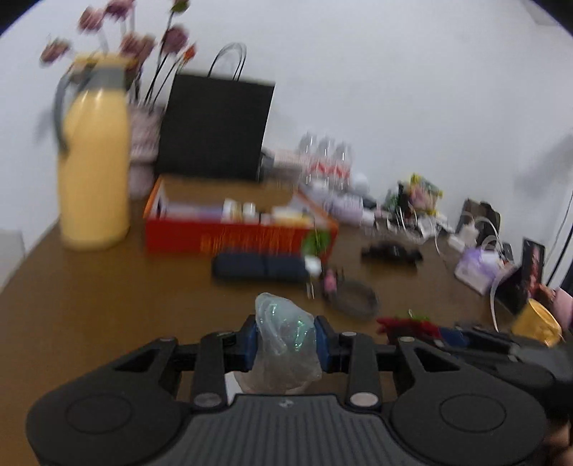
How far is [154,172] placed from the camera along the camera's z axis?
0.586 meters

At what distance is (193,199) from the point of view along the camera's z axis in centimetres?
56.2

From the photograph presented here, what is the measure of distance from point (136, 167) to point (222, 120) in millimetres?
240

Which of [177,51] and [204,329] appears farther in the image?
[177,51]

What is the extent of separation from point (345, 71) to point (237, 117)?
0.390 meters

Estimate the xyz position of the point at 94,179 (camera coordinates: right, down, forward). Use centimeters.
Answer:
(-29.1, -11.9, 31.0)

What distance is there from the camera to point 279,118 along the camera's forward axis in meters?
0.696

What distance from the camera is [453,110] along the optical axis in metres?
0.818

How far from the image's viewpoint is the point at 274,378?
13.3 centimetres

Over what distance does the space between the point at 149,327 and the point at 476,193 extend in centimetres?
145.4

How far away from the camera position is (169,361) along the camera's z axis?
0.080 m

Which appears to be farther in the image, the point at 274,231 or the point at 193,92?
the point at 193,92

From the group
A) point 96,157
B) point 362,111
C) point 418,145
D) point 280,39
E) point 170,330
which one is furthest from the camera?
point 418,145

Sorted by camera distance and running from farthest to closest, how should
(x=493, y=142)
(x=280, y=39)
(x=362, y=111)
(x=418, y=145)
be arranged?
(x=493, y=142) → (x=418, y=145) → (x=362, y=111) → (x=280, y=39)

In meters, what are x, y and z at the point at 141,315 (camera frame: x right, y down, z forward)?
(-0.168, 0.065, 0.269)

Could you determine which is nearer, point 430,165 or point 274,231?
point 274,231

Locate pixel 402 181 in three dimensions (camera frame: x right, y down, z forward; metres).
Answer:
(0.440, -0.298, 0.926)

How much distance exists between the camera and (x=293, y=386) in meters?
0.133

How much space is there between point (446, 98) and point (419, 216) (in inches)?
20.32

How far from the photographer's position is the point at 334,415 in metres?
0.054

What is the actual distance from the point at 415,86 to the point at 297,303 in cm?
90.0

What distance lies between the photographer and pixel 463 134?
0.891 m

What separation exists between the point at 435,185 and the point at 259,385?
1.135 meters
